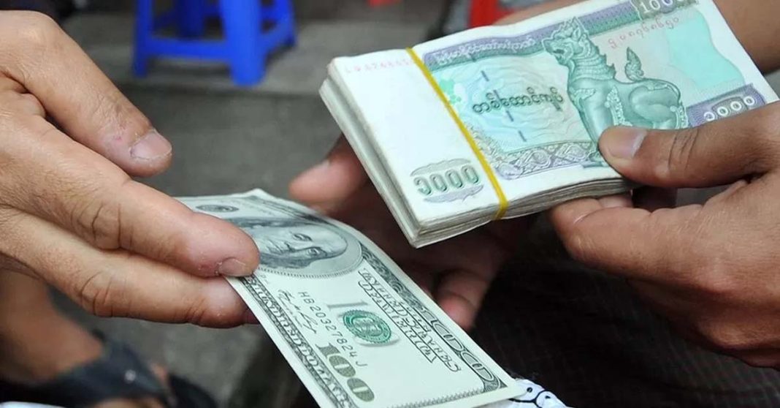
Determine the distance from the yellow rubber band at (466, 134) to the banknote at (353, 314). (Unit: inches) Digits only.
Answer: 3.4
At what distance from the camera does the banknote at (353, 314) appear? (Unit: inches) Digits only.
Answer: 16.4
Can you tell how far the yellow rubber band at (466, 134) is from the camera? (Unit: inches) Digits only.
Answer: 17.6
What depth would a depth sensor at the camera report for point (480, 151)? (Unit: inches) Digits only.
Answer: 17.5
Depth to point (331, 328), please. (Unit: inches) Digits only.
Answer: 15.9
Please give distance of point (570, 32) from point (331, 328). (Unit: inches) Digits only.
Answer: 6.6
